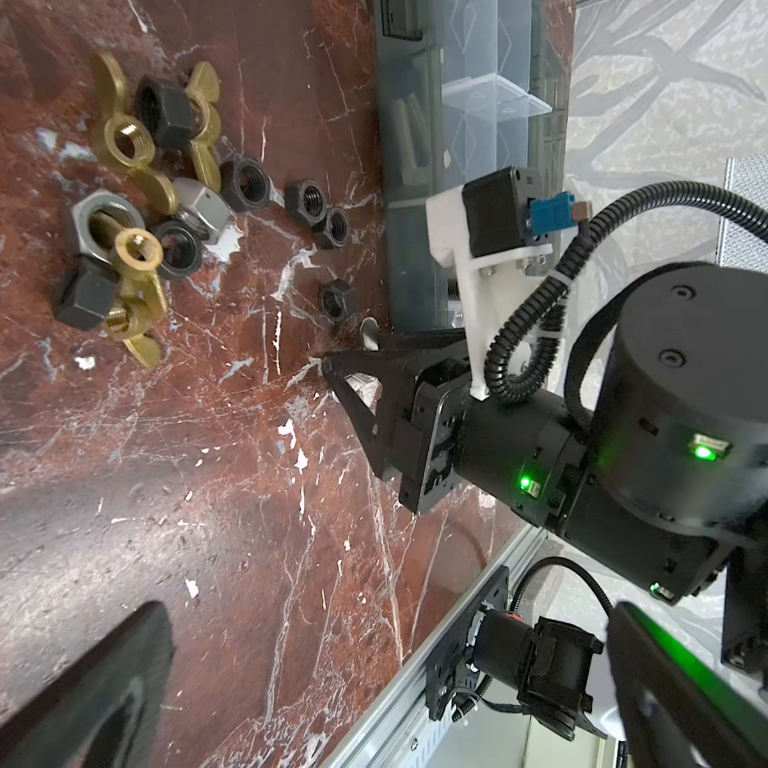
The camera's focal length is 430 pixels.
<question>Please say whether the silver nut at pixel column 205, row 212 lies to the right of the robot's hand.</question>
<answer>No.</answer>
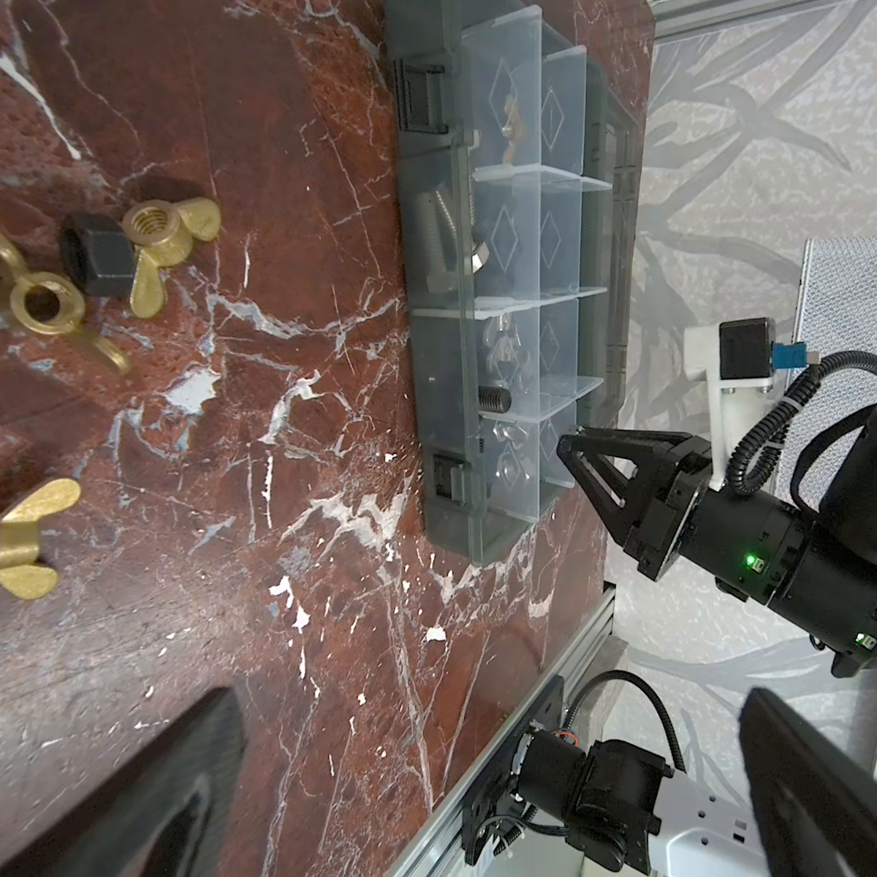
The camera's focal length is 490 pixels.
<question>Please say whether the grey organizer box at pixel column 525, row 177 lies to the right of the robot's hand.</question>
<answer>Yes.</answer>
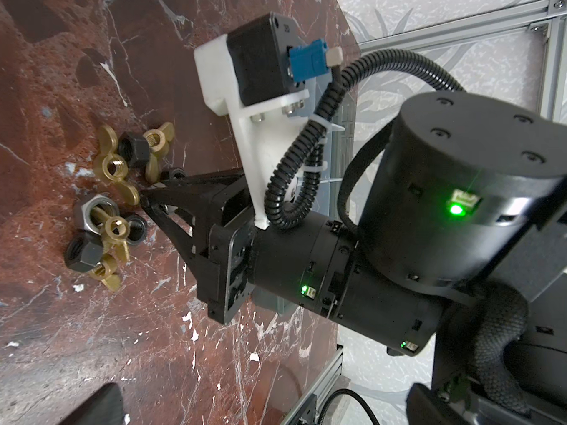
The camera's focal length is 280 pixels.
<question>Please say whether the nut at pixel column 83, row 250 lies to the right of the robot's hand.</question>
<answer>No.</answer>
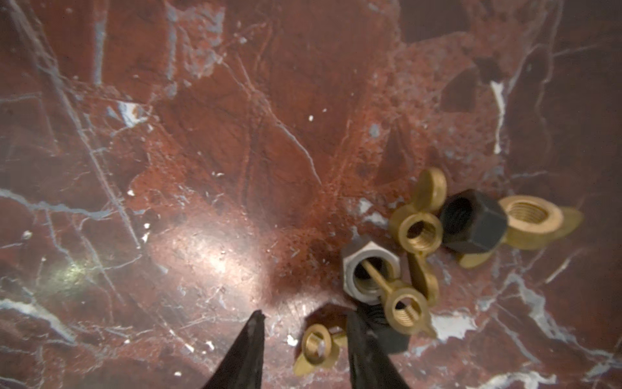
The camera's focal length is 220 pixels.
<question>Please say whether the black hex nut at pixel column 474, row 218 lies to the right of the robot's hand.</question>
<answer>Yes.</answer>
